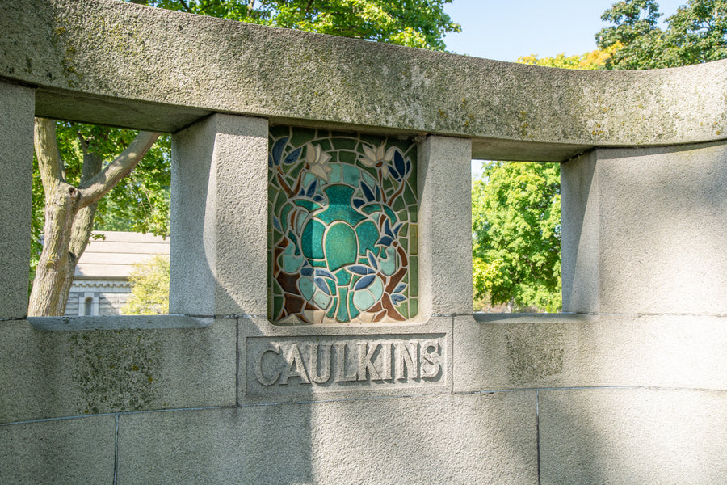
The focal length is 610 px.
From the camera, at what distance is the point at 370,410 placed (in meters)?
4.05

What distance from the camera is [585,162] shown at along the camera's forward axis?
4879mm

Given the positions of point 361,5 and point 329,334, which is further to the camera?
point 361,5

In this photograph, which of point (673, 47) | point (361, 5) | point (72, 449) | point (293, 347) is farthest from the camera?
point (673, 47)

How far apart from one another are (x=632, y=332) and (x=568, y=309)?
56 centimetres

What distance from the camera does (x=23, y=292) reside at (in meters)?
3.29

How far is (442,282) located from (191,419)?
6.15ft

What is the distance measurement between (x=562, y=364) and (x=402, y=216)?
5.29ft

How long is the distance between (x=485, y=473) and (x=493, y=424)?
0.33m

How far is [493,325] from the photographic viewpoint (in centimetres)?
439

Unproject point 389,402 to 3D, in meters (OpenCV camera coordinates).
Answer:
(0.18, 1.07, 4.11)

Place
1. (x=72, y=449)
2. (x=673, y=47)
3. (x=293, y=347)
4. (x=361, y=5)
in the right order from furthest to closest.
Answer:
(x=673, y=47) → (x=361, y=5) → (x=293, y=347) → (x=72, y=449)

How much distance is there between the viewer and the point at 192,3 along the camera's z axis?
45.3 ft

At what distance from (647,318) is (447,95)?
2235 millimetres

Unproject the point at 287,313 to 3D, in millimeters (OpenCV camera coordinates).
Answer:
(-512, 474, 4109)

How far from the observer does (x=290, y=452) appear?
383cm

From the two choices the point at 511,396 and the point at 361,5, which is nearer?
the point at 511,396

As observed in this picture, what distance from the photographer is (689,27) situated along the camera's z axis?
21.7 m

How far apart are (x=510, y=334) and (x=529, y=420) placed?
633mm

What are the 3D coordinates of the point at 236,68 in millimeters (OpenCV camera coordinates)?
(-794, -1086, 3824)

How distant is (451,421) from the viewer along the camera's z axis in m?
4.21

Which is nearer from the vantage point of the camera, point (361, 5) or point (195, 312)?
point (195, 312)

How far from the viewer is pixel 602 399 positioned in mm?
4535
